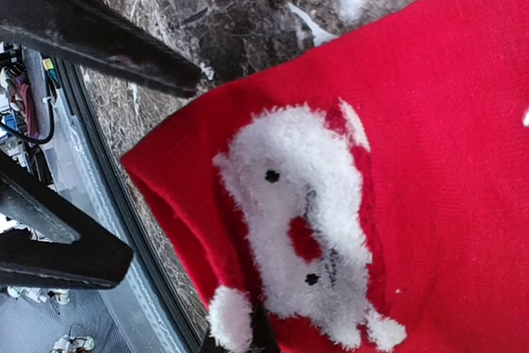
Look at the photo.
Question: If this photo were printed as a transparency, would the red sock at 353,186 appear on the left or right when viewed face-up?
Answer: right

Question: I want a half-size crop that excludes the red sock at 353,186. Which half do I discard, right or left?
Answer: right

